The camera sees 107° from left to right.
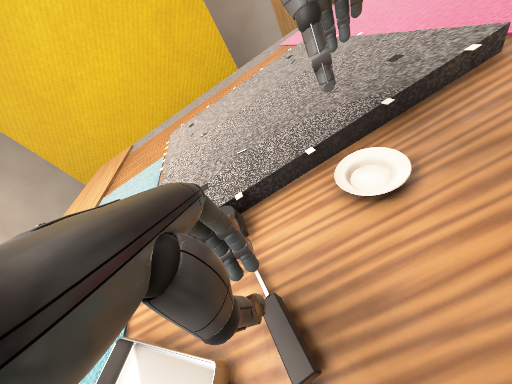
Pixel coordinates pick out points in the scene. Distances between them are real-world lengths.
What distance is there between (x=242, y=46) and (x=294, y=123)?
103.18 inches

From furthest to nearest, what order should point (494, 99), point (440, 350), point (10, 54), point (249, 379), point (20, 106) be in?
point (20, 106) > point (10, 54) > point (494, 99) > point (249, 379) > point (440, 350)

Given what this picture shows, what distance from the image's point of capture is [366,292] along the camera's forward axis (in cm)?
23.4

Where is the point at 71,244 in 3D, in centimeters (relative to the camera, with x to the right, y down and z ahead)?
(-5.3, 1.5, 5.5)

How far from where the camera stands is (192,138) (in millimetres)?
796

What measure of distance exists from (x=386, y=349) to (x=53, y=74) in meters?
2.35

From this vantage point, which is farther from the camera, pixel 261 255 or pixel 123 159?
pixel 123 159

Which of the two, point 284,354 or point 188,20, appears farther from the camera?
point 188,20

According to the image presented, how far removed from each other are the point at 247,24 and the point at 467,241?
3.01 meters

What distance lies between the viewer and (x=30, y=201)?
2145 mm

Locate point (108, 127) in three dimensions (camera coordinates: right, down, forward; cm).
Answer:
(-135.7, -59.3, 175.1)

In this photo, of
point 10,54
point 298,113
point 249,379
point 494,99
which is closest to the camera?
point 249,379

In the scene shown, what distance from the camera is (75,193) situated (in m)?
2.67

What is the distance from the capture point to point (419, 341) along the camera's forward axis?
0.621 ft

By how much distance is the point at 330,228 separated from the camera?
0.31 meters

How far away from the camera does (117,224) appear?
0.07 m

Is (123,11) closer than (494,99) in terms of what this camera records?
No

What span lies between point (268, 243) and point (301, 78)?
0.58m

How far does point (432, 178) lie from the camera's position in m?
0.28

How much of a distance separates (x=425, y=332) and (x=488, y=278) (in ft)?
0.28

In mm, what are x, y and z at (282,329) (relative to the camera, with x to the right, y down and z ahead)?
(32, 164, 227)

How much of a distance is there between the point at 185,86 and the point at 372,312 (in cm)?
202.5

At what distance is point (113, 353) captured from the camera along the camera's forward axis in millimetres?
317
